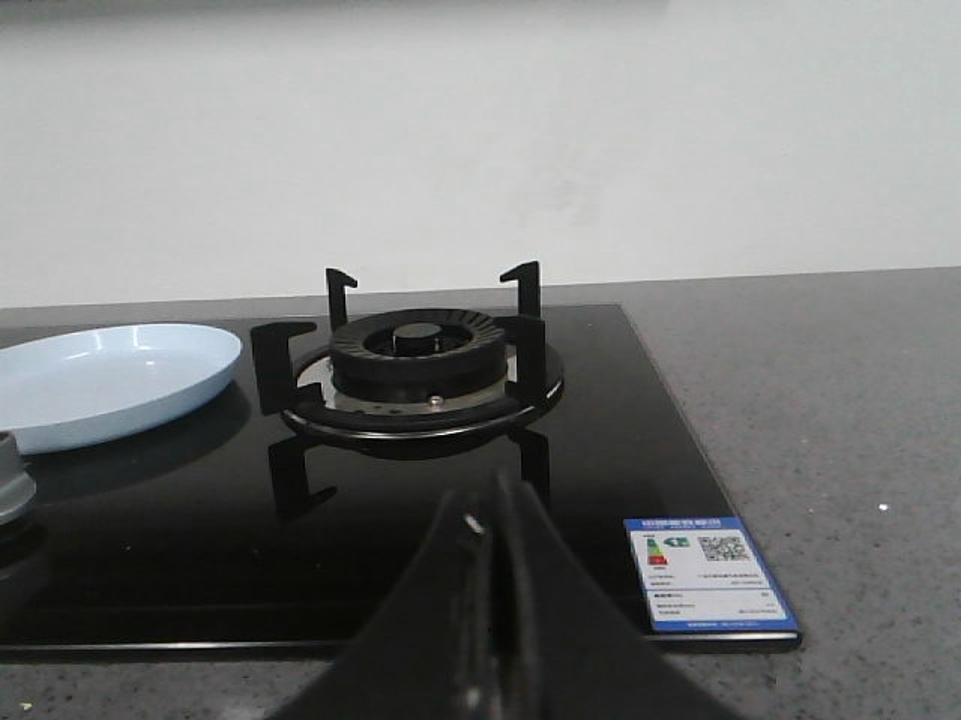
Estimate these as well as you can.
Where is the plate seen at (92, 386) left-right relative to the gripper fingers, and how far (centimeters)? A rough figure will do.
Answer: 25 centimeters to the left
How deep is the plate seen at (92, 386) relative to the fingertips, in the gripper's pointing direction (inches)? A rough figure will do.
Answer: 14 inches
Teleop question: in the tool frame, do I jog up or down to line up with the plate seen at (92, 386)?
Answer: down
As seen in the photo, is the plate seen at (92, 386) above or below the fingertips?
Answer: above
